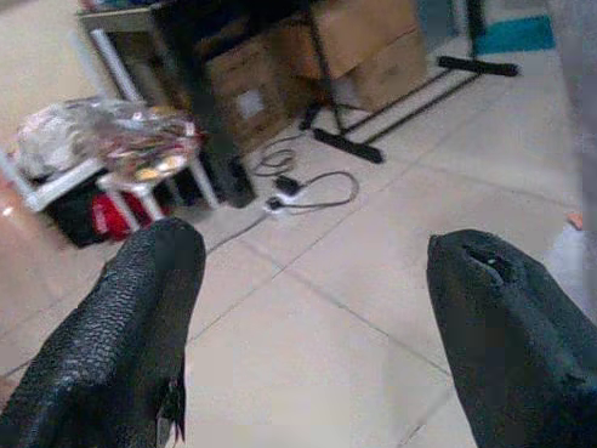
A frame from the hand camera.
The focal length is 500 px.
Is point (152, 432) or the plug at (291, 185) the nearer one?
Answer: point (152, 432)
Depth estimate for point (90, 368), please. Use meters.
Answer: 0.060 m
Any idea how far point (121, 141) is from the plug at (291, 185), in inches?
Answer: 20.3 in
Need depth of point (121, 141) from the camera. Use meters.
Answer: 1.389 m
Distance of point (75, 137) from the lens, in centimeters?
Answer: 161.8 cm
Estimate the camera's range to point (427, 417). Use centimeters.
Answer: 92.6 cm
